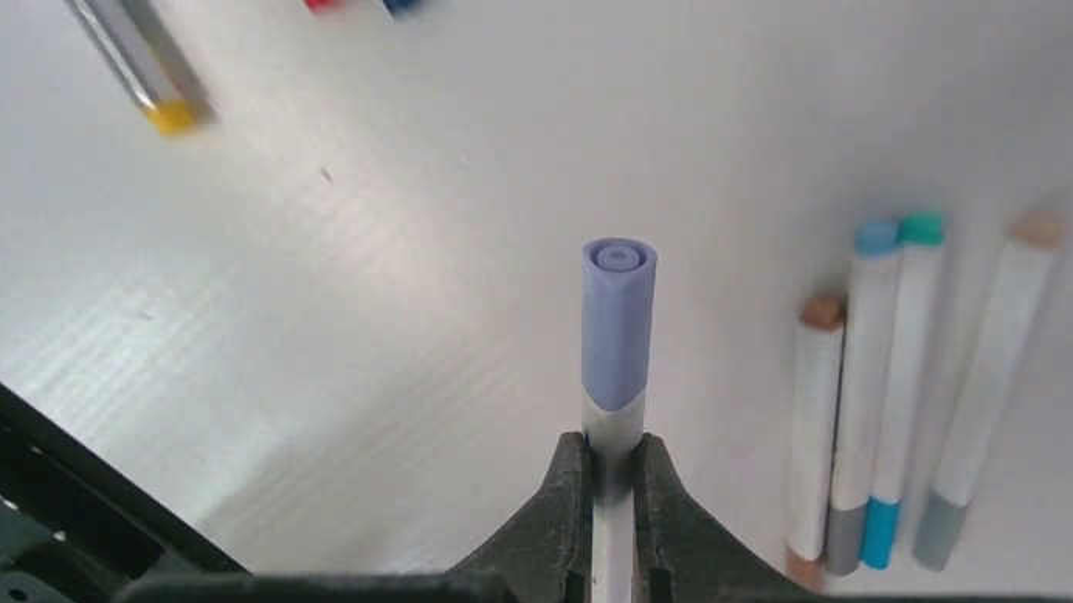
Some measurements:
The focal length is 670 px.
The pale blue pen cap seen at (616, 256) has a width of 11 mm.
The estimated length of the pale blue pen cap seen at (616, 256) is 31 mm.
The pale blue pen cap seen at (616, 256) lies at roughly 111 mm from the camera.
The z-distance from the camera to the white pen seen at (872, 295) is 185 mm.
The distance from the camera to the yellow cap seen at (172, 117) comes out to 169 mm.
